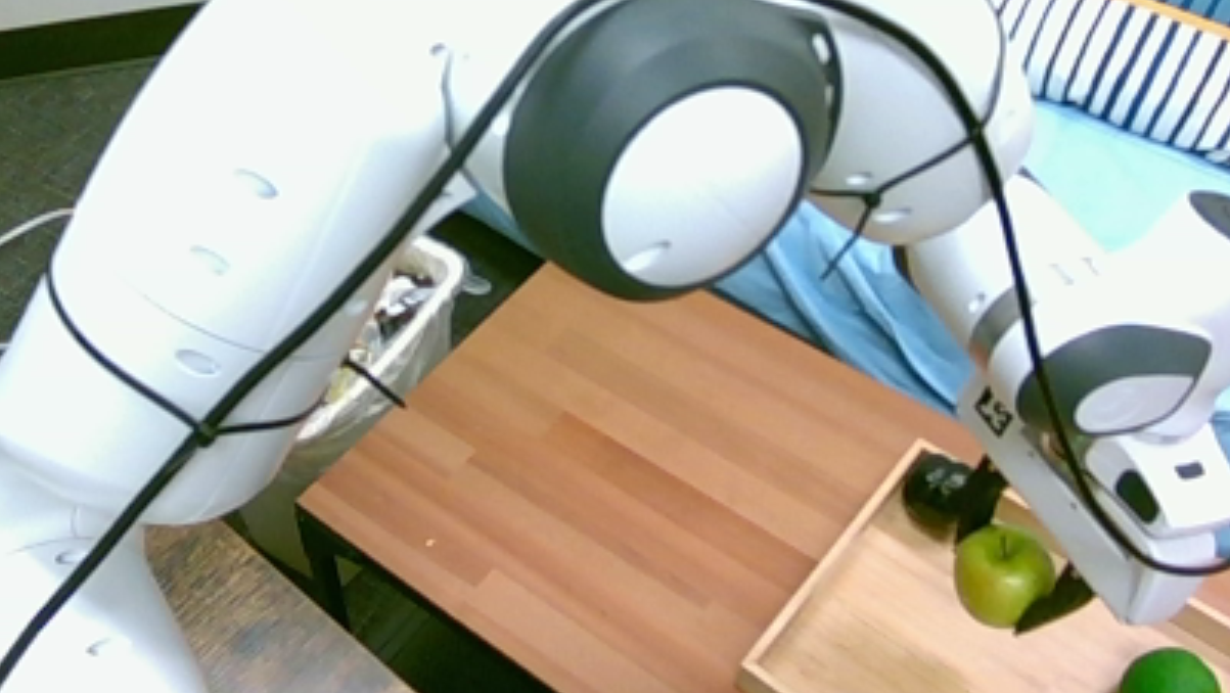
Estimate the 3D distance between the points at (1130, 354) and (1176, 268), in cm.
5.8
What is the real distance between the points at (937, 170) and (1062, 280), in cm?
22.1
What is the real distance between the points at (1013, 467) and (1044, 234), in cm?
22.4
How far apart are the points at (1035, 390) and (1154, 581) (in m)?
0.17
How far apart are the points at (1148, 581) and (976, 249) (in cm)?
23.3
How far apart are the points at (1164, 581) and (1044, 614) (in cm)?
12.2
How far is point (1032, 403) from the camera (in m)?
0.67
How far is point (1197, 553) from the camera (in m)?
0.73
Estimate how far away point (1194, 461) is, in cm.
73.3
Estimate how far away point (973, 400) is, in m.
0.88
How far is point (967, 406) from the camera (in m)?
0.89
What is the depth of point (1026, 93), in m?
0.51
